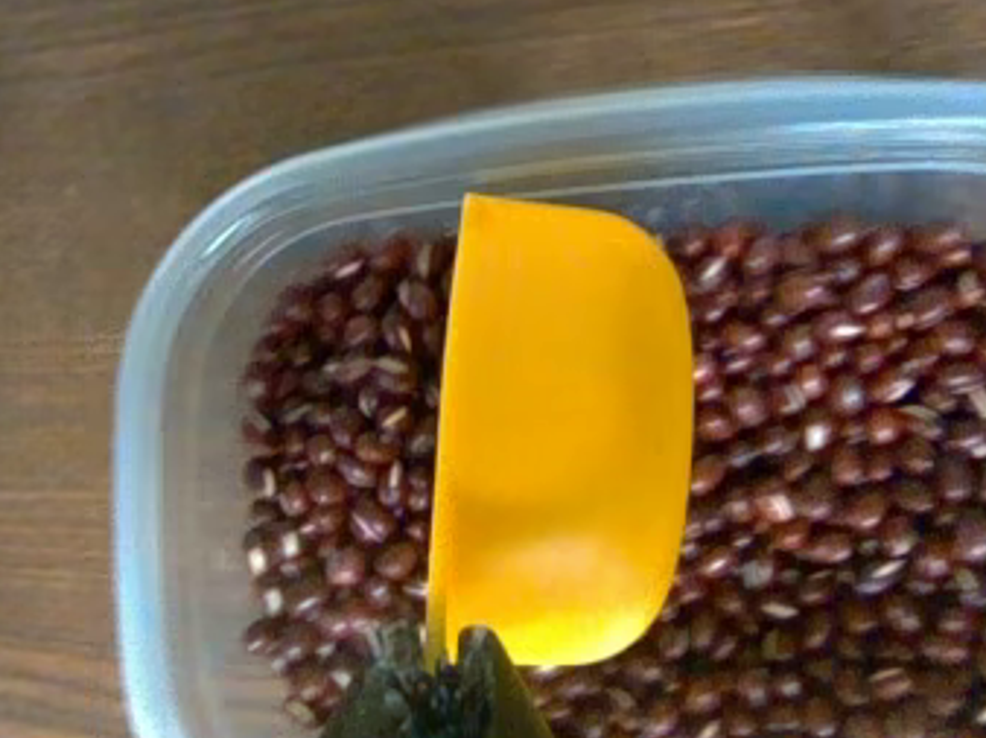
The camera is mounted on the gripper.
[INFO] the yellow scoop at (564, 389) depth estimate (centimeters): 11.3
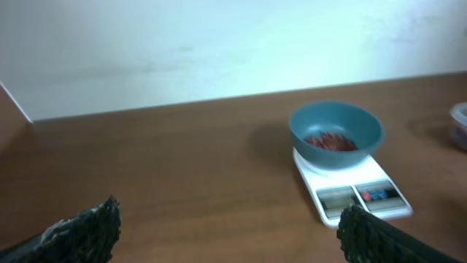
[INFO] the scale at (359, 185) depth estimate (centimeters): 43.2
